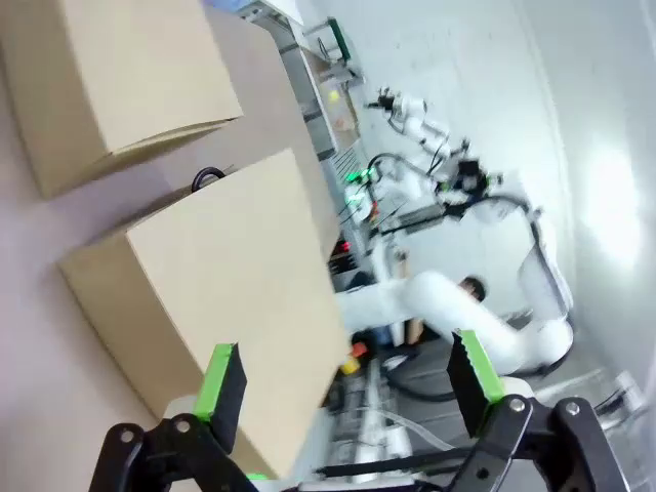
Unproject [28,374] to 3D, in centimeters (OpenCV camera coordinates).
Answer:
(-19.6, 8.0, 17.6)

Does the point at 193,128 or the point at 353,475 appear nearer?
the point at 193,128

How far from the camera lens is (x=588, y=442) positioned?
68 mm

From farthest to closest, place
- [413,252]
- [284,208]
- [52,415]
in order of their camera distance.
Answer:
[413,252], [284,208], [52,415]

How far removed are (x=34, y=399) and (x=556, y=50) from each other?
337.1cm

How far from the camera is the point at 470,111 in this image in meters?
2.892

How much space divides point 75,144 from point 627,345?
131.11 inches

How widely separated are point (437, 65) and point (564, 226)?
190.0 cm

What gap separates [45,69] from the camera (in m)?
0.173

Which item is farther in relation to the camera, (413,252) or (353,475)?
(413,252)

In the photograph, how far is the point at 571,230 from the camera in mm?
2991

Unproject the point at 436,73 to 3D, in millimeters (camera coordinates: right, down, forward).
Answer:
(927, -1527, 2848)

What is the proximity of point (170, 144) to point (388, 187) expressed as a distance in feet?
5.560

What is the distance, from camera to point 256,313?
31.3 cm

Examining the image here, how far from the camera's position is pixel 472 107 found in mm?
2879

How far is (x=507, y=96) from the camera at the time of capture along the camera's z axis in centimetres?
277.1

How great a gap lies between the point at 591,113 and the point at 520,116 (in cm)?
75.4

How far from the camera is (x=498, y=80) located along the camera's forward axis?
107.90 inches

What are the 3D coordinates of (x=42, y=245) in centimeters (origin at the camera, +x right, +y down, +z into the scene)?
(-20.6, -0.4, 21.3)

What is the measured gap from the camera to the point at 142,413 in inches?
10.43

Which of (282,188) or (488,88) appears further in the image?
(488,88)

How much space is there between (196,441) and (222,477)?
15 millimetres

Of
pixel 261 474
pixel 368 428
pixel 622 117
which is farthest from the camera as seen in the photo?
pixel 622 117
